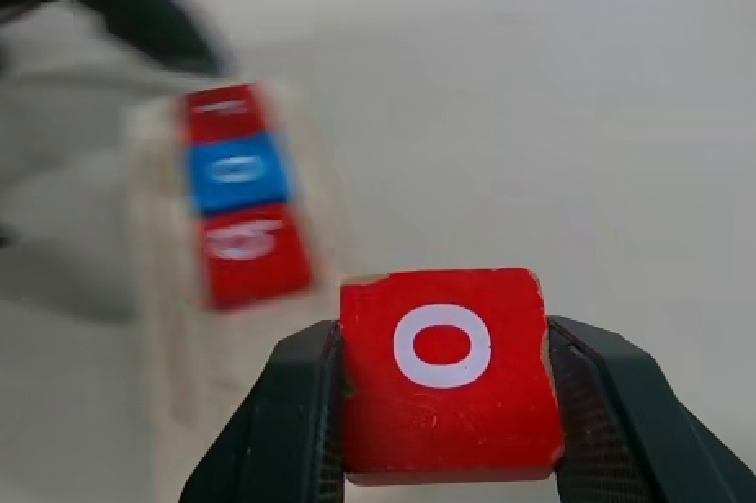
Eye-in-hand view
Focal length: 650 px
[request] From this photo, how wide is the small red square block at (449, 400) in centimetres? No need to be exact. Tell me briefly.
[reply] Around 3 cm, I'd say.
[request] how far away is the small red square block at (449, 400) from the camera in this shot
I need it in centimetres. No need to be exact. Tell me briefly.
[reply] Somewhere near 9 cm.
